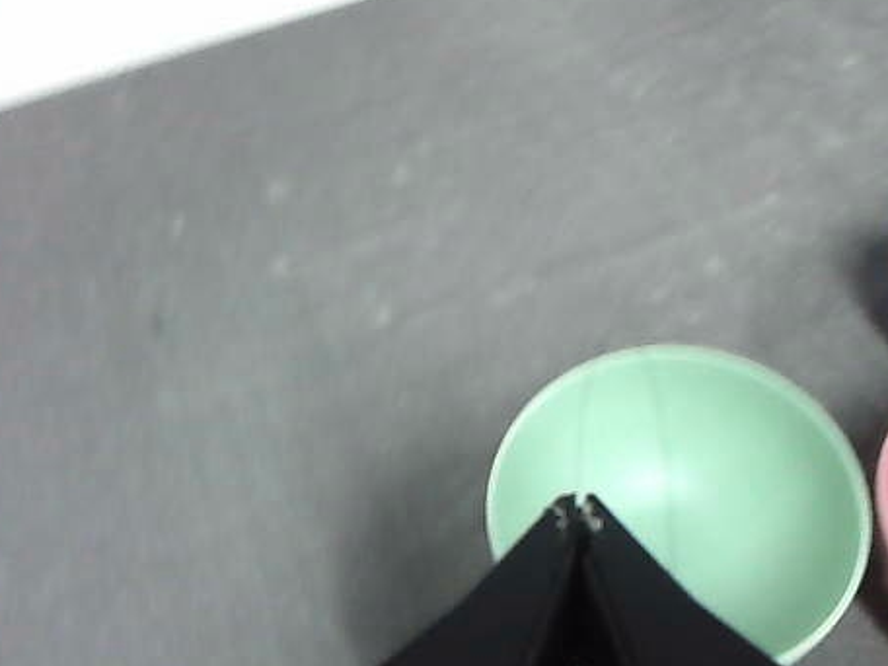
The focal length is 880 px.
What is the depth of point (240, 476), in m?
0.458
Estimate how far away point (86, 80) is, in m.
0.695
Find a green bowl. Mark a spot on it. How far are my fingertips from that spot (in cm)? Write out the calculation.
Where the fingertips would meet: at (577, 524), depth ≈ 13.3 cm
Green bowl: at (715, 460), depth ≈ 42.0 cm
Ahead = object depth − fingertip depth = 42.0 − 13.3 = 28.7 cm
Right of the fingertips ≈ 6.6 cm
Down from the fingertips ≈ 2.8 cm
Total distance = √(ahead² + right² + down²) = √(28.7² + 6.6² + 2.8²) = 29.6 cm
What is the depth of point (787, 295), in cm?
52.0
